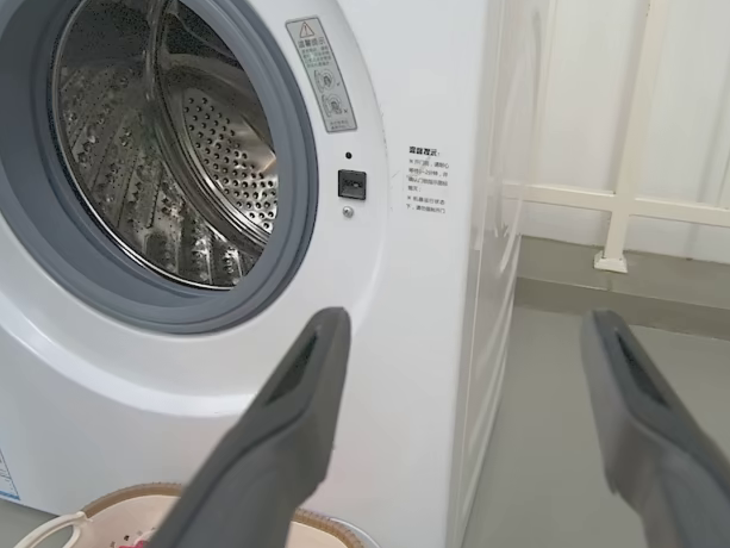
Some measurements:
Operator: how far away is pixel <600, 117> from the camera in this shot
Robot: 50 inches
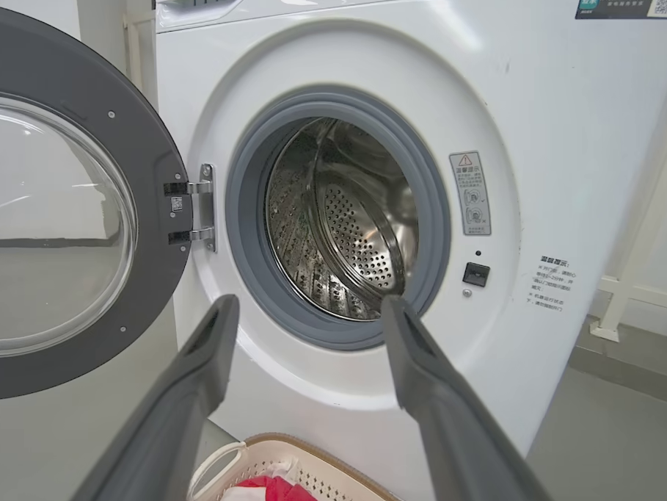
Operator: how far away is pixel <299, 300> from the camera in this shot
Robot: 24 inches
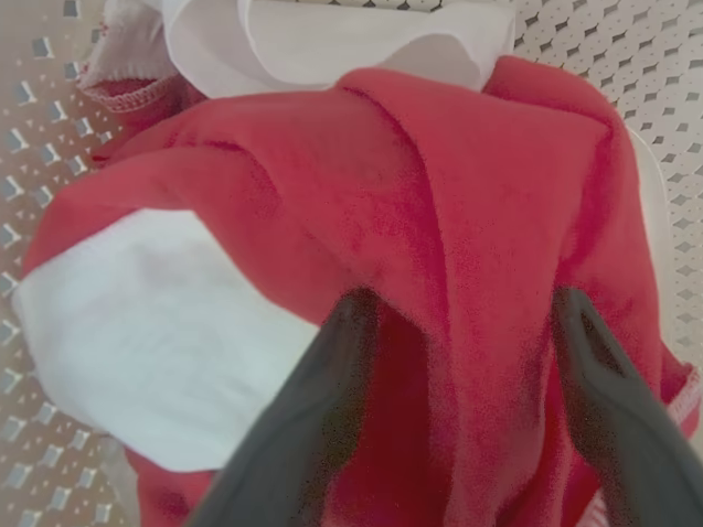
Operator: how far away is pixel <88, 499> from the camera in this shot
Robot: 8 inches
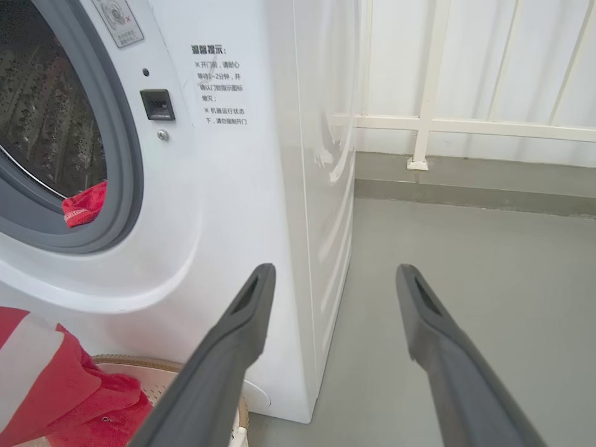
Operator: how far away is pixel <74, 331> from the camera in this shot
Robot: 18 inches
